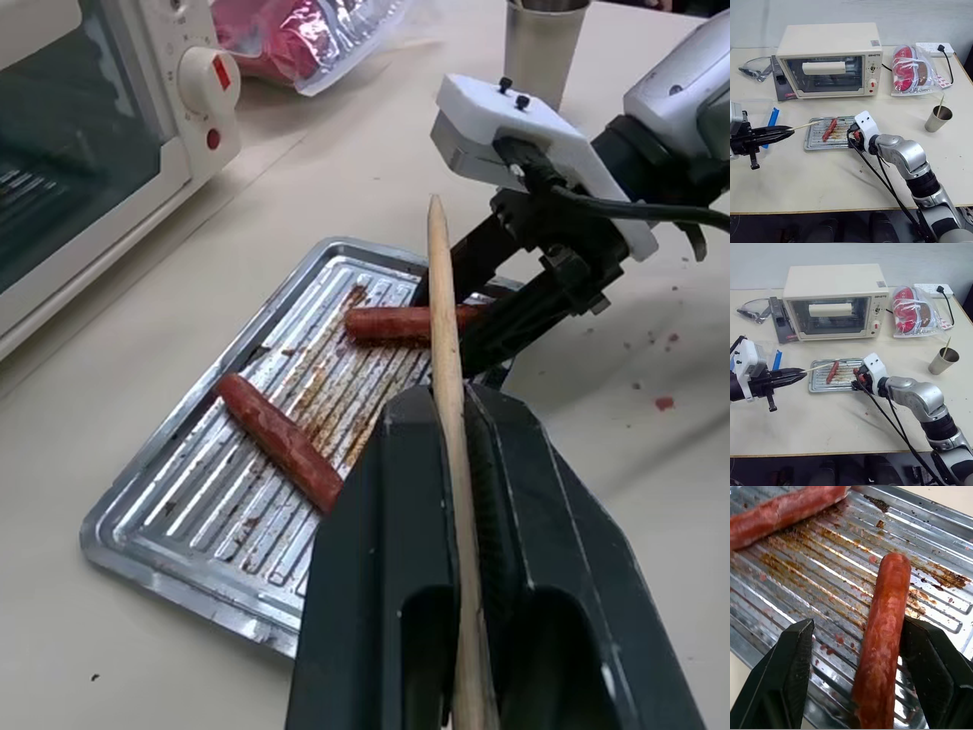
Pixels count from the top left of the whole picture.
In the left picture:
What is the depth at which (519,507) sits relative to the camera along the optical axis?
6.4cm

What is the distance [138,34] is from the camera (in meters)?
0.303

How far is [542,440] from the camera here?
74 millimetres

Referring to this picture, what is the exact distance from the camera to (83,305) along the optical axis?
0.345m

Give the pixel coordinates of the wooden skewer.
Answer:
(450, 456)

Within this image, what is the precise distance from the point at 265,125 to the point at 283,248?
16.9 cm

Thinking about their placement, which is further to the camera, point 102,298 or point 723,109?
point 102,298

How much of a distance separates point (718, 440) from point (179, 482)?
246 mm

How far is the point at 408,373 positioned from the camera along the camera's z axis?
11.63 inches

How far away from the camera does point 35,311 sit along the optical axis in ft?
0.953

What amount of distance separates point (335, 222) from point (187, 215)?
9.9 cm

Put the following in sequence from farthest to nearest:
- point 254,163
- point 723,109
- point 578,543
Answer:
point 254,163, point 723,109, point 578,543

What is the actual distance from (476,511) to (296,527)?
0.177 metres

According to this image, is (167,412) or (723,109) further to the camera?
(167,412)

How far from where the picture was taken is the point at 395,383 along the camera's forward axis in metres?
0.291

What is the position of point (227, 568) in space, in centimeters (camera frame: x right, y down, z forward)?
(-5.2, 7.7, 22.7)

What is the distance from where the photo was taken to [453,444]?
0.082m

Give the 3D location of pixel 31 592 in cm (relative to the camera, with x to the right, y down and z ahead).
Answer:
(-12.8, 8.7, 23.1)
